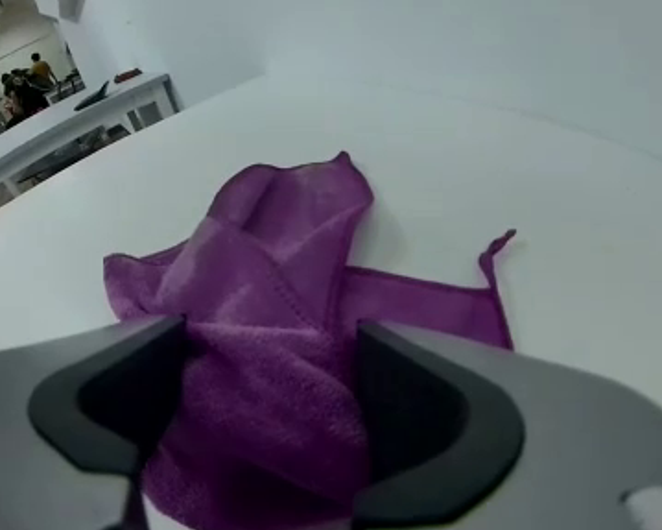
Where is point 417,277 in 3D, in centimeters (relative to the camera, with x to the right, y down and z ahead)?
(4.3, 0.7, 14.5)

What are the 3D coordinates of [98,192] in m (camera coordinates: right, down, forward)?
(-0.235, -0.061, 0.216)

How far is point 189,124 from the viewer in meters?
0.299

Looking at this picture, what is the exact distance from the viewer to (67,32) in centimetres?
128.5

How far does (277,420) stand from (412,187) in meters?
0.161

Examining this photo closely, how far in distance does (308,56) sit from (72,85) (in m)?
3.770

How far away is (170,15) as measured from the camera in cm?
42.8

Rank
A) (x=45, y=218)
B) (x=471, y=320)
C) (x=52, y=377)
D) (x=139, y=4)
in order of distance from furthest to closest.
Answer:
(x=139, y=4) → (x=45, y=218) → (x=471, y=320) → (x=52, y=377)

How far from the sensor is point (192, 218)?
183mm

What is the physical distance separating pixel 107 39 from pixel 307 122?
1668 millimetres

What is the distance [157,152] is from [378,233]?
26.7 centimetres

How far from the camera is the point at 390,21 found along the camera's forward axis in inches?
8.55

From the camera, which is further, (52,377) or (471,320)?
(471,320)

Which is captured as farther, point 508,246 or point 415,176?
point 415,176

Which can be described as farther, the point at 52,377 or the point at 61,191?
the point at 61,191

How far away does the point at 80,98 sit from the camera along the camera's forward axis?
29.51 inches

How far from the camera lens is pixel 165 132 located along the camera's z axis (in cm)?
29.4

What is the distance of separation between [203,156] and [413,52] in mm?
244

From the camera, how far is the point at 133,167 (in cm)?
24.3

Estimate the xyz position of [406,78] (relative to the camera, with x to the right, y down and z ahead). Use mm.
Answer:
(91, -194, 258)

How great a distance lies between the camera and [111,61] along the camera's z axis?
105.1cm

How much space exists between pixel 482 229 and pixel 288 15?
36.3 cm

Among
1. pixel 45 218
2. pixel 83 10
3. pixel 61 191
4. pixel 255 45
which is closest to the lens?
pixel 45 218
